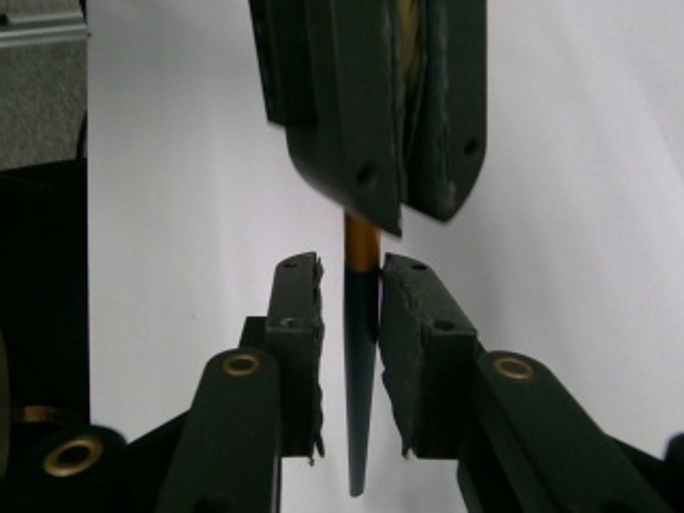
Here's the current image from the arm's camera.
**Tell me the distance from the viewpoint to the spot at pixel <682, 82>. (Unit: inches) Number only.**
10.3

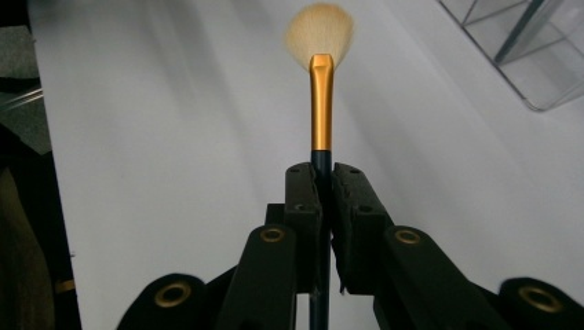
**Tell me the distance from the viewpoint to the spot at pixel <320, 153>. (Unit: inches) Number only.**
3.6

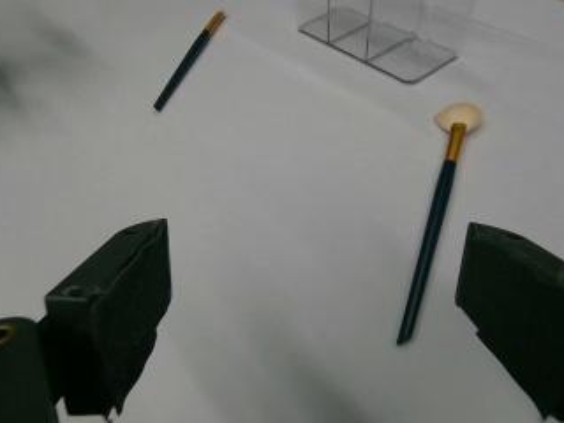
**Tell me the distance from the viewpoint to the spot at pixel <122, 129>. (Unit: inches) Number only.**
10.8

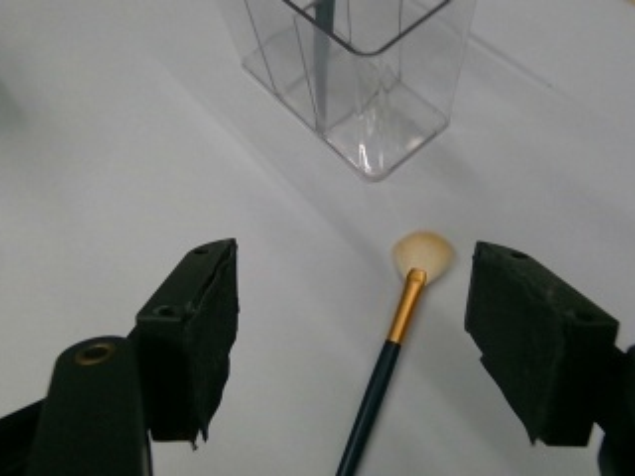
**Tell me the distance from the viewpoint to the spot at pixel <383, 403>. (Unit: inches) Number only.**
7.2

